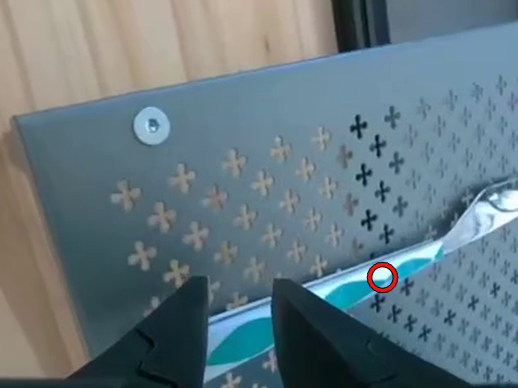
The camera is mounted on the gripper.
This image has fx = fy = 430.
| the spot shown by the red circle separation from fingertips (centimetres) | 6 |
